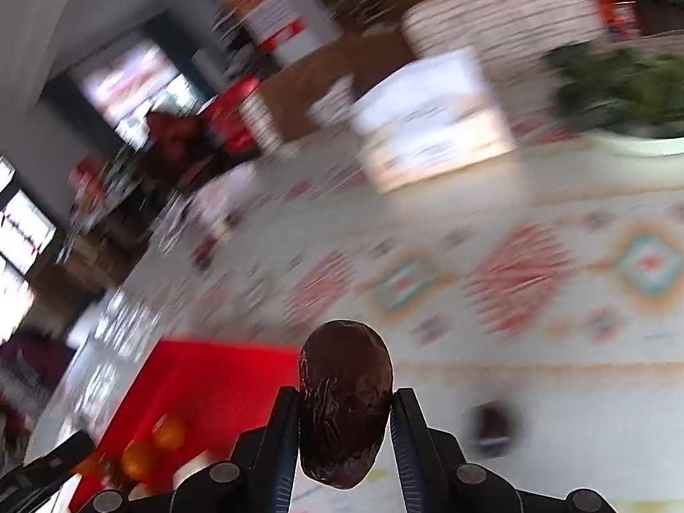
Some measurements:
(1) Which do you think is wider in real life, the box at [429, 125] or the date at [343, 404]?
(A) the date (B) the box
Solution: B
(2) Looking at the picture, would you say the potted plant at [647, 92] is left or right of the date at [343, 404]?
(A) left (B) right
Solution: B
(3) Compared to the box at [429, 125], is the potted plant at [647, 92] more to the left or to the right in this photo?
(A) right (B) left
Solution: A
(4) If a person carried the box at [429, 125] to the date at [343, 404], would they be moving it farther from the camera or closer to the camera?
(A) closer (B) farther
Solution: A
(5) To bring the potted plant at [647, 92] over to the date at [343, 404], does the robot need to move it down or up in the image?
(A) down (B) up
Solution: A
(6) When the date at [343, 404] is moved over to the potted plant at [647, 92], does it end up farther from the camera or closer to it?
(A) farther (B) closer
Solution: A
